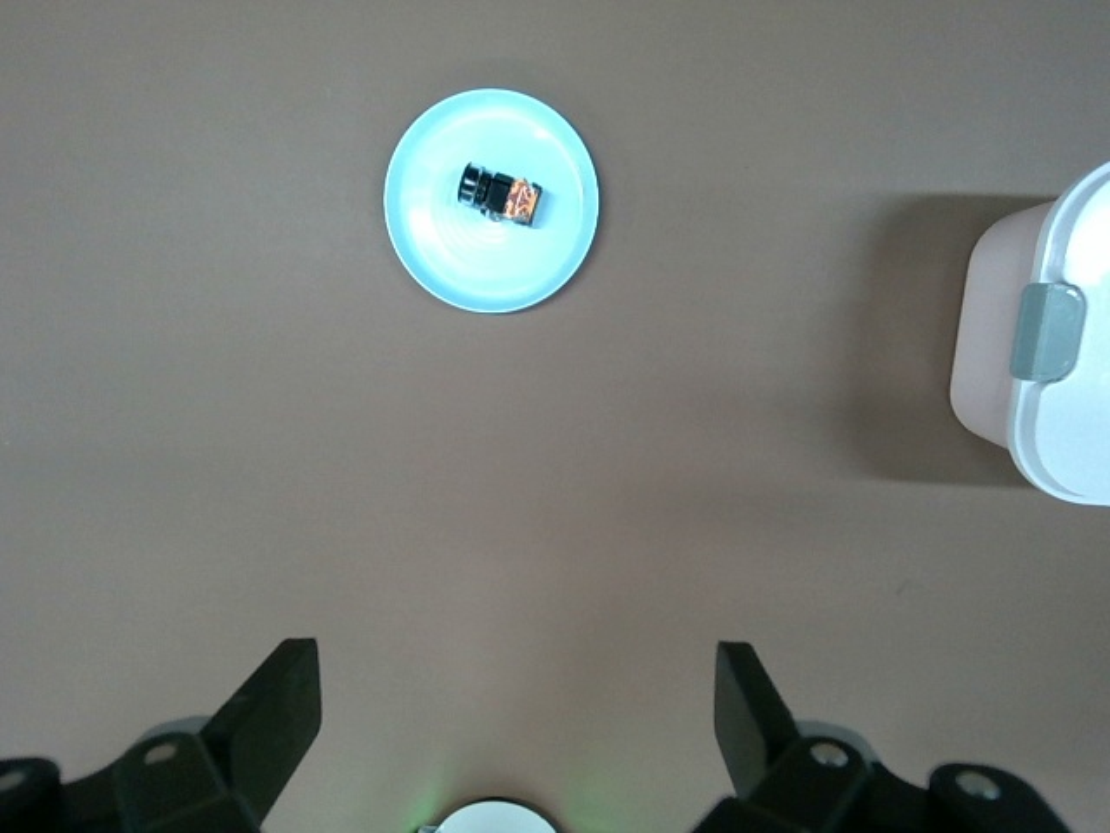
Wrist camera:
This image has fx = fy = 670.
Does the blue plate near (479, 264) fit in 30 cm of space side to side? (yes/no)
yes
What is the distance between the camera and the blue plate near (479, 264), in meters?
0.597
